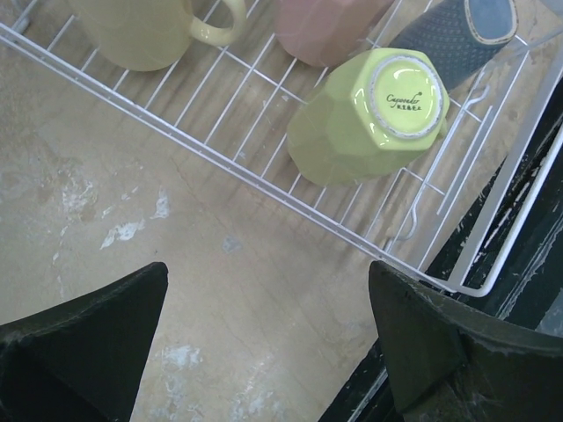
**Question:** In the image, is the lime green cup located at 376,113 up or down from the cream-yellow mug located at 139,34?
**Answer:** down

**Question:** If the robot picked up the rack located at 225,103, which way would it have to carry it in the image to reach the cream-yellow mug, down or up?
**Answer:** up

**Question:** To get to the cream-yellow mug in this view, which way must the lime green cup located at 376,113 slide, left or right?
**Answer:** left

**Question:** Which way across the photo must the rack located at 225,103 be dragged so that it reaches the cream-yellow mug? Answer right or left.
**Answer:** left

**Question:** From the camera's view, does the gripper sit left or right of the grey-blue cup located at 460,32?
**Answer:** left

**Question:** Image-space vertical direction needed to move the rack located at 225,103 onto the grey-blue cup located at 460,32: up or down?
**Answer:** up

